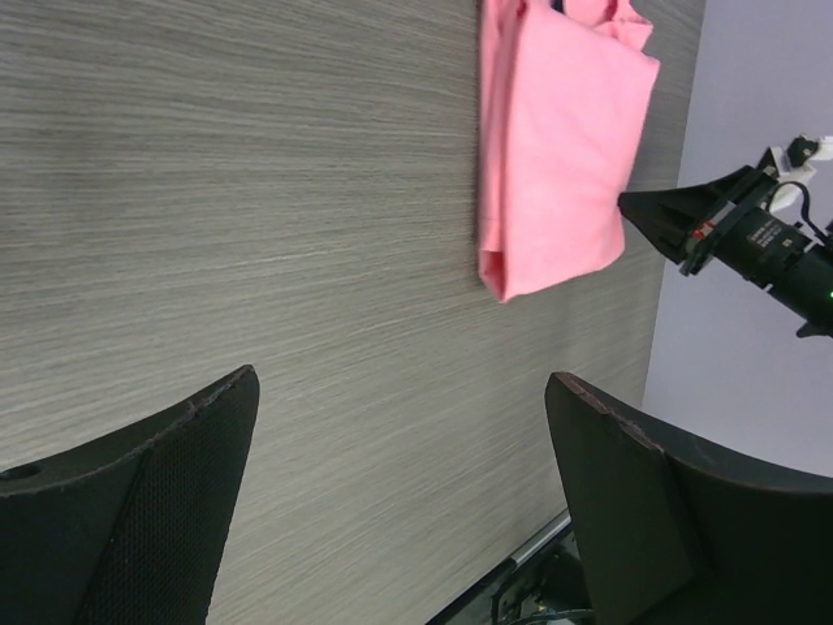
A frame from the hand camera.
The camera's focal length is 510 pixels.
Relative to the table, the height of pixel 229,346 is 0 mm.
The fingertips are 140 mm off the table.
